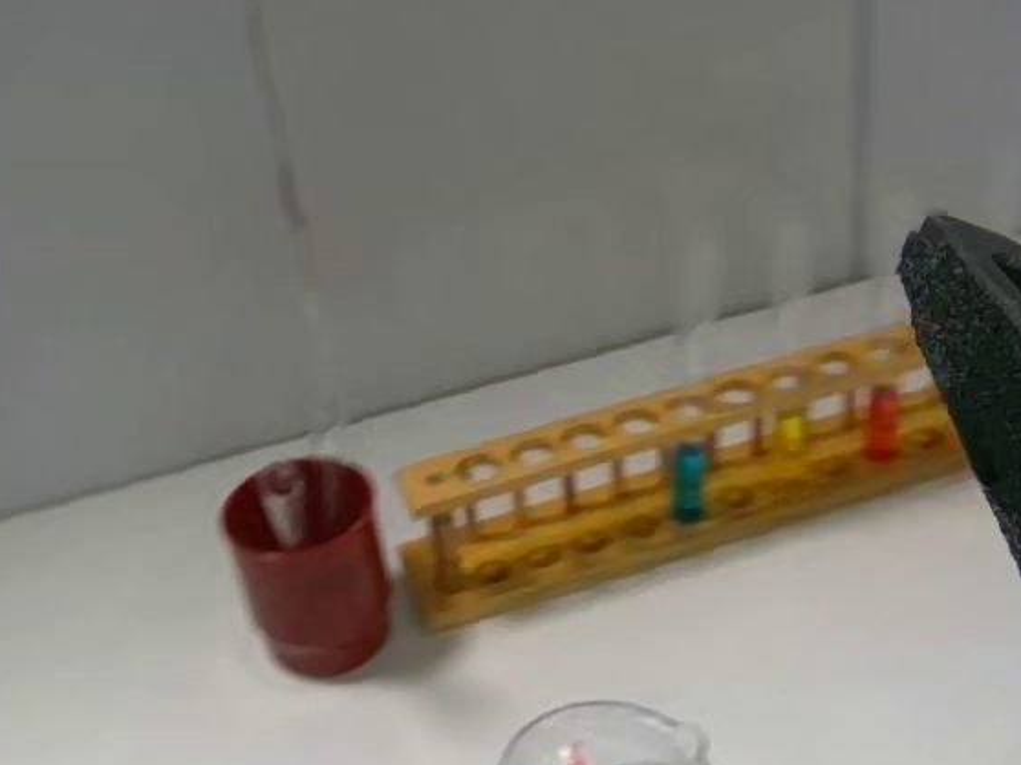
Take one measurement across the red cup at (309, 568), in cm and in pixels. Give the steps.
Real span: about 7.1 cm
Edges: (243, 591), (380, 545)
Span in the image = sqrt((380 - 243)^2 + (591 - 545)^2) = 145 px
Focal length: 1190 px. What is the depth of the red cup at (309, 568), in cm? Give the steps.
Distance from the camera = focal length * real span / span in the image = 1190 * 7.1 / 145 = 58.3 cm
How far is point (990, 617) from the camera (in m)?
0.56
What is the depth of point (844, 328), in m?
0.79
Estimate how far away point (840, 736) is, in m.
0.52
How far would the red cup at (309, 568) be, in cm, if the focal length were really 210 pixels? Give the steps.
Distance from the camera = focal length * real span / span in the image = 210 * 7.1 / 145 = 10.3 cm
